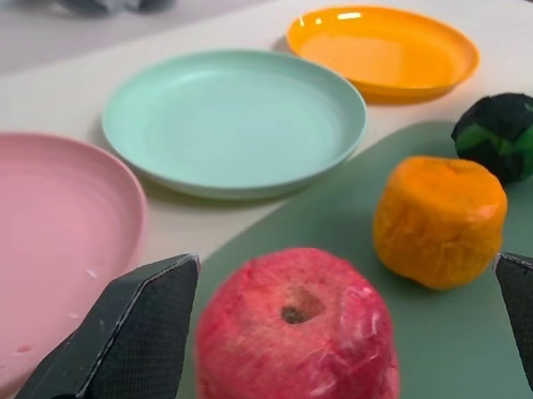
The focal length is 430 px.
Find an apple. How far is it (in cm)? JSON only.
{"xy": [293, 371], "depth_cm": 12.2}
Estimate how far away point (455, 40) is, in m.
0.458
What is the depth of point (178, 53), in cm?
42.8
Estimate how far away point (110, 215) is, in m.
0.248
